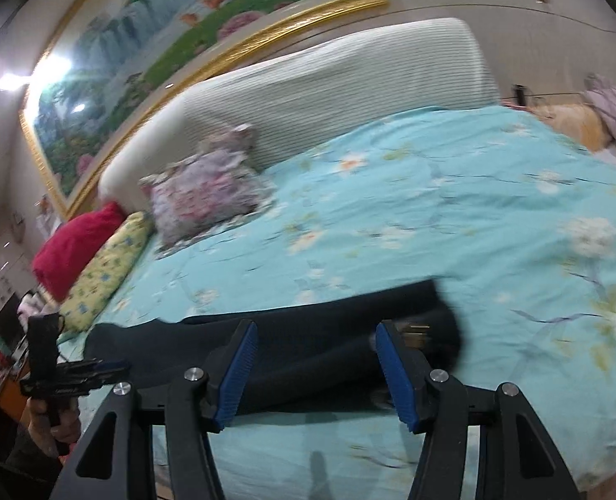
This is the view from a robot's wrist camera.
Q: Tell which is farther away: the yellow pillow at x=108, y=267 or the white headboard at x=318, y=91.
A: the yellow pillow
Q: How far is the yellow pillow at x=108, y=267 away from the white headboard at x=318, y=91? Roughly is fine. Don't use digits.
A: thirty-four inches
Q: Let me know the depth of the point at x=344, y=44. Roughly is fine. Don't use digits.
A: twenty-one inches
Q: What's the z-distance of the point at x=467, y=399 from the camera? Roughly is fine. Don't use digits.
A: two inches
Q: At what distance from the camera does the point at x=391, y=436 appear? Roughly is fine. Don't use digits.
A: five inches
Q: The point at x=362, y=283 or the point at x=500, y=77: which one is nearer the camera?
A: the point at x=362, y=283
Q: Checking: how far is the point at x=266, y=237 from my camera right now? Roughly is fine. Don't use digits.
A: nineteen inches
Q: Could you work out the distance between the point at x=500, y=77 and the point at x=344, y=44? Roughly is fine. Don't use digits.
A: twenty-three inches
